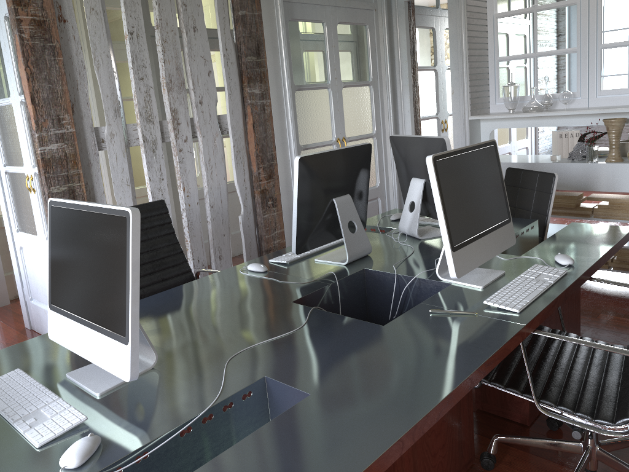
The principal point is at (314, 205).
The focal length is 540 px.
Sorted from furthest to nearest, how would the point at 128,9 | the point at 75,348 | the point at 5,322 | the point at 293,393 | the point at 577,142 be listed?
the point at 5,322 > the point at 577,142 > the point at 128,9 > the point at 75,348 > the point at 293,393

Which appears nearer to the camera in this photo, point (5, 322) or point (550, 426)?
point (550, 426)

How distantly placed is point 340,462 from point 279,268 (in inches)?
52.1

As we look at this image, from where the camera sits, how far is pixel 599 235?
240 cm

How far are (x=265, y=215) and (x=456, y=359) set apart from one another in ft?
7.33

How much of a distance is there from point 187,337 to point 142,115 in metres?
1.56

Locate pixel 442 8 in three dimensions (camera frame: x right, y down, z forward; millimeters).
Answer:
(1192, -1829, 5061)

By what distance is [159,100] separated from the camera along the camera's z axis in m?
4.53

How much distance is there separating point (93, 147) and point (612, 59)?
337cm

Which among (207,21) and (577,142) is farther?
(207,21)

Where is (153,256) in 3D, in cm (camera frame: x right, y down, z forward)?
(-75, 24, 255)

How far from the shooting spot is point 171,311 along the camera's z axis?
195 centimetres

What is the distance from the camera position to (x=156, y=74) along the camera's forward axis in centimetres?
460

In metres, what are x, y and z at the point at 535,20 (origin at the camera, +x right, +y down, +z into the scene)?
(1.62, -1.35, 3.98)

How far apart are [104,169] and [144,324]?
3742 mm

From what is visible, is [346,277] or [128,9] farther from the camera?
[128,9]

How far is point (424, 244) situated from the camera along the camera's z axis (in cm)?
250

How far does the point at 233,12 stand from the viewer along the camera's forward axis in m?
3.29

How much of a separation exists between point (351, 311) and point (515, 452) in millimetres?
845

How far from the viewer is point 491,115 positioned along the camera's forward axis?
13.2 ft

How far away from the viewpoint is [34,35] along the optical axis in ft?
7.95

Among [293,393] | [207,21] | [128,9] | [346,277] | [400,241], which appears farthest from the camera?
[207,21]

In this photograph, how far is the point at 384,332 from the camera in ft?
5.30
